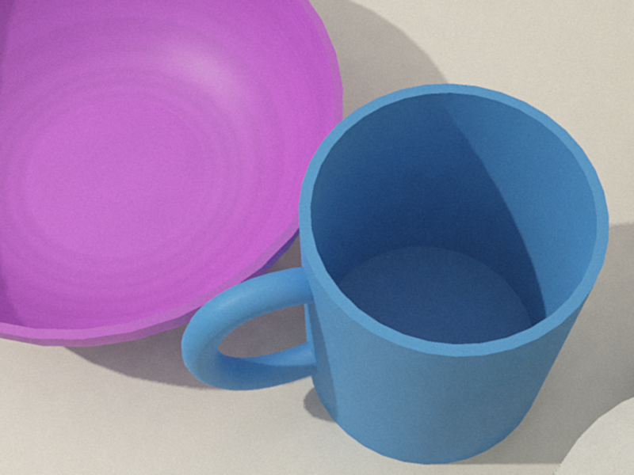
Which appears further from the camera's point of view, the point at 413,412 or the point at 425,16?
the point at 425,16

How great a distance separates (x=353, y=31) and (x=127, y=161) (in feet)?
0.33

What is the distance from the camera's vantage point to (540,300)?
337 millimetres

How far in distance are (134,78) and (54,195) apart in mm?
55

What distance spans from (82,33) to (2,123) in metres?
0.04

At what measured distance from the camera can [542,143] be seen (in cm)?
28.7

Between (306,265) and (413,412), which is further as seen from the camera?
(413,412)

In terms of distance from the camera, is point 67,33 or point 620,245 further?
point 67,33

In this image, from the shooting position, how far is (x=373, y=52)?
1.345 ft

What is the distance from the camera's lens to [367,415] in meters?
0.31

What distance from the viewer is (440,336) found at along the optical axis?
1.157 ft

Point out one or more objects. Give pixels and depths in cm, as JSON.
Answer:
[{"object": "mug", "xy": [427, 262], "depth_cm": 36.5}]

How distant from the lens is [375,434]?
0.32 metres

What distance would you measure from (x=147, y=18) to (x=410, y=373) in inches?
7.64

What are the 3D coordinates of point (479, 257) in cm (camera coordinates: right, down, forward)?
(5.5, 0.7, 36.3)

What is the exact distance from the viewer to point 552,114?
1.299ft

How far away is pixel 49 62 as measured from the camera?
15.65 inches

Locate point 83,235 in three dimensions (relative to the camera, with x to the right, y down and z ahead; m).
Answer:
(-0.080, -0.001, 0.372)
